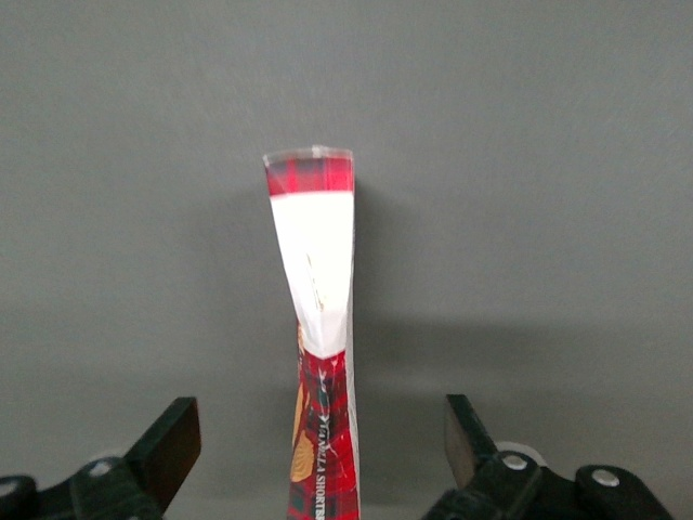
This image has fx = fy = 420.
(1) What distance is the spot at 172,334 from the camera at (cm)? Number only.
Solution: 30.4
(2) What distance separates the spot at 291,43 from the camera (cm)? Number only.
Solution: 28.0
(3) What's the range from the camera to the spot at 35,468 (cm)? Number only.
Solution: 31.8
